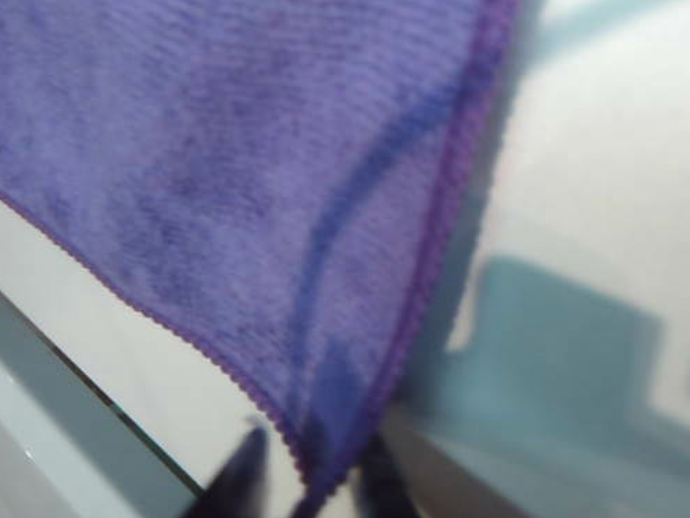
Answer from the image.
The Euclidean distance from the gripper fingertips to the purple microfiber cloth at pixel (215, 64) is 2.3 in.
